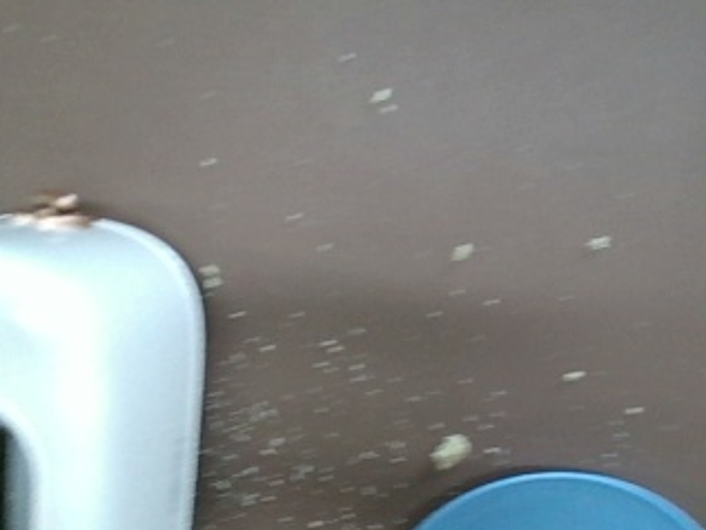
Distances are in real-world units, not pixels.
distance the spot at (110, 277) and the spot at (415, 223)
about 164 mm

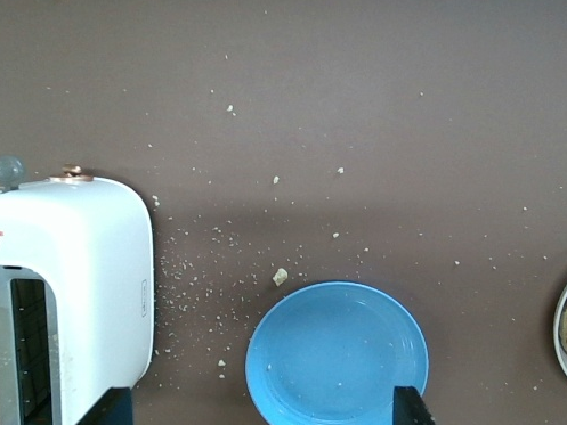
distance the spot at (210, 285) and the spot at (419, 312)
about 234 mm

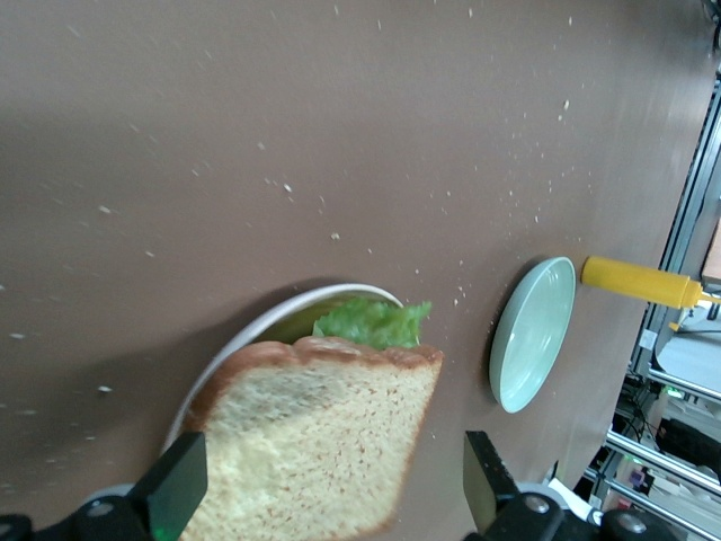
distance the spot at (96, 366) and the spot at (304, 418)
about 94 mm

